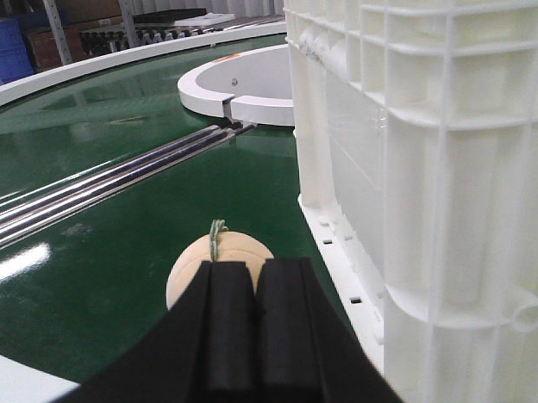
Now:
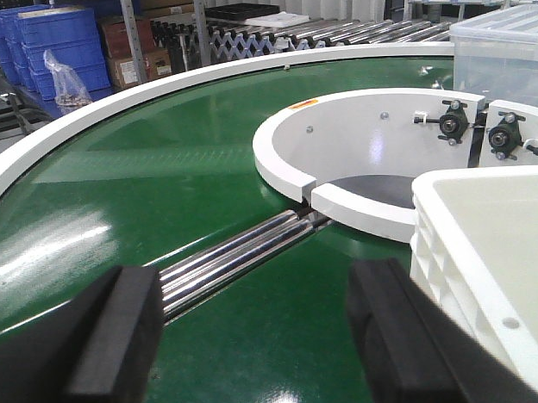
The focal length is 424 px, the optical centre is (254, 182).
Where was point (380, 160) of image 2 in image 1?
hidden
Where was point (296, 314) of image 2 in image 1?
[217, 180]
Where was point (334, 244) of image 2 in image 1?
[253, 138]
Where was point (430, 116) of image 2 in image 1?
hidden
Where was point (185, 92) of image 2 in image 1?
[113, 71]
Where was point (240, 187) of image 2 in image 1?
[166, 118]
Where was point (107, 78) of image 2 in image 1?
hidden
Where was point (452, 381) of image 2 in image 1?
on the gripper
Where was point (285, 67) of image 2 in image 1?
[211, 45]
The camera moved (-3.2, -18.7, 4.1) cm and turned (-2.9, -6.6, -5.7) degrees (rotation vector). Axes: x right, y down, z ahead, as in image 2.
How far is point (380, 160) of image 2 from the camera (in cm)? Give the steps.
Same point in image 1: hidden, so can't triangulate
Depth ≈ 108.7 cm
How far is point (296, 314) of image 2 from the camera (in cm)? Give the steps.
Same point in image 1: (217, 180)
Lens distortion: small
With the camera's turn undone = (217, 180) rotated by (2.9, 6.6, 5.7) degrees = (267, 157)
Parallax in y = 157 − 314 = -157 px
Pixels from centre = 157 − 182 = -25 px
Depth = (focal length × move down − pixels from centre × move ahead) / parallax = (424 × (-18.7) − (-25) × 4.1) / (-157) = (-7928.8 − (-102.5)) / (-157) = -7826.3 / (-157) = 49.8 cm
